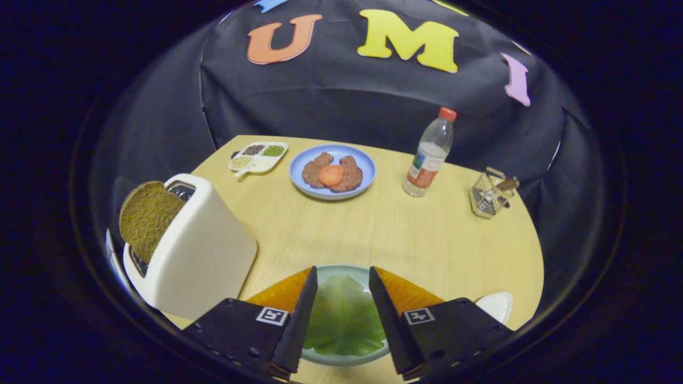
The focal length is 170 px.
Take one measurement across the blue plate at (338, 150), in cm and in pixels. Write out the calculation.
Actual size ≈ 20.9 cm
Opposite edges: (290, 172), (375, 172)
Apparent size = 375 - 290 = 85 px
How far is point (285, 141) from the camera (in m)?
0.56
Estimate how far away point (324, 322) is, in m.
0.16
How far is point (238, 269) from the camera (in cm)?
19.4
